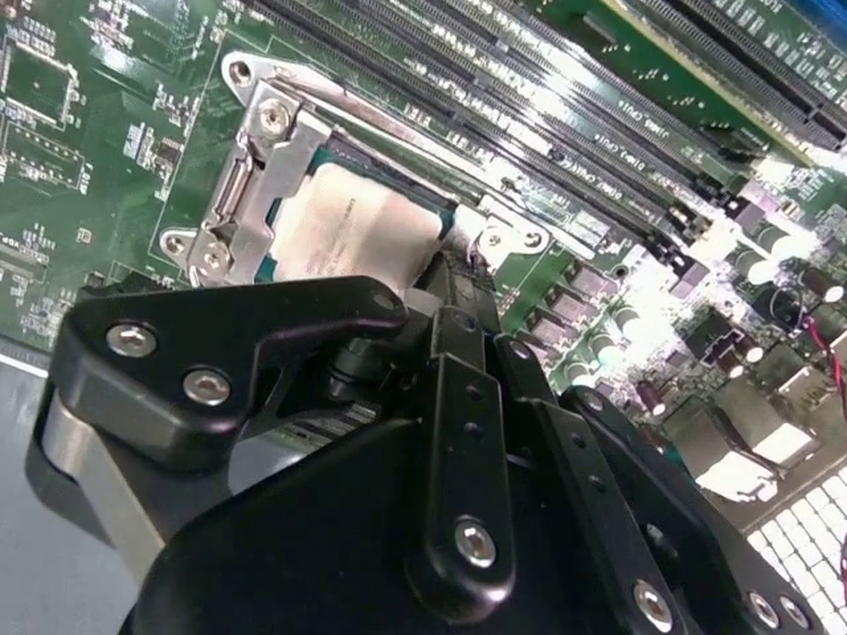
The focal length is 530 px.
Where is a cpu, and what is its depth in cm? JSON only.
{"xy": [355, 238], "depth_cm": 15.3}
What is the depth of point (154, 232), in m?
0.16
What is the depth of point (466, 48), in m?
0.13
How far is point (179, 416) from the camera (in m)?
0.06
